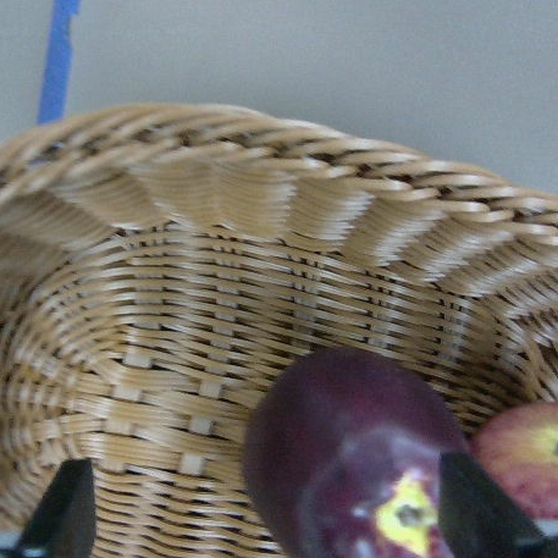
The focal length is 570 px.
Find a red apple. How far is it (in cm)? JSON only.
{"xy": [349, 432], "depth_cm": 17.2}
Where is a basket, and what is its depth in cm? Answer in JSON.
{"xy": [98, 289], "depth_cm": 22.4}
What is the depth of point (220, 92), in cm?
23.5
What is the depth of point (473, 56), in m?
0.241
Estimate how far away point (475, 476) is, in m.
0.130
